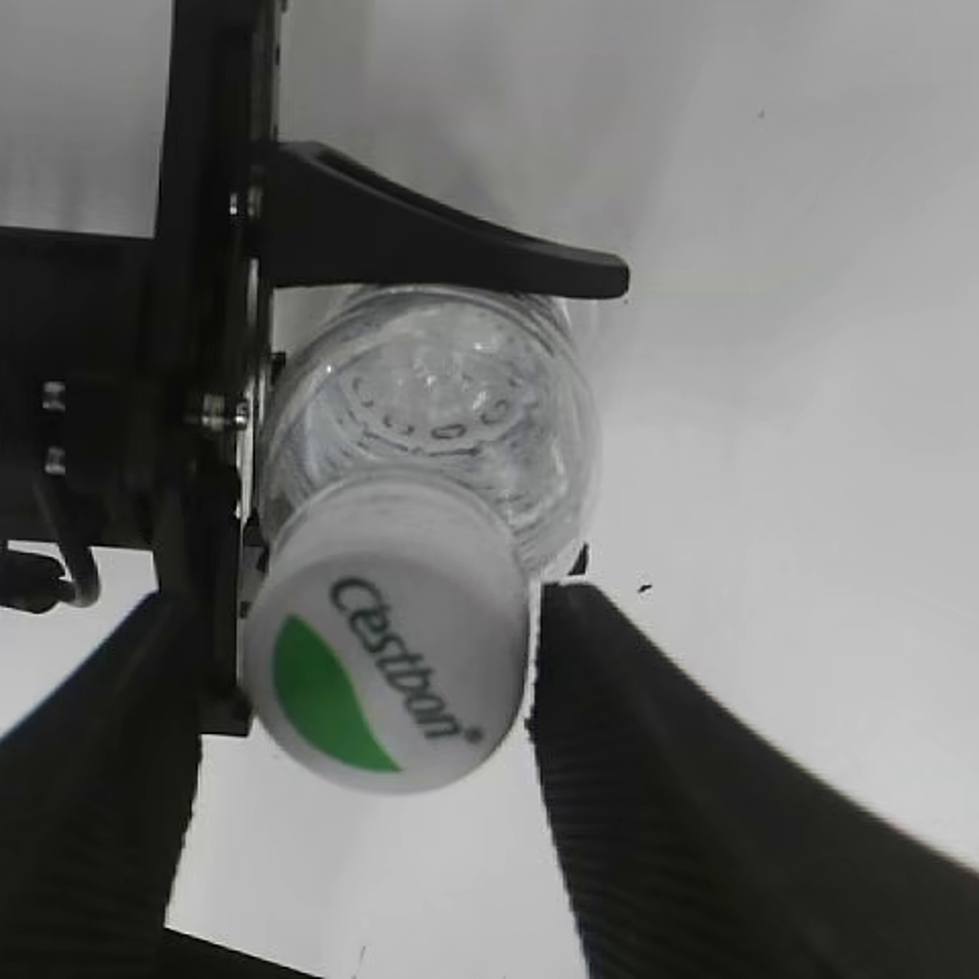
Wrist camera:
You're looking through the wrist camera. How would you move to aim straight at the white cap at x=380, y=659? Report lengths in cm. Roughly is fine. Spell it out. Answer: Zero centimetres to the right, one centimetre up.
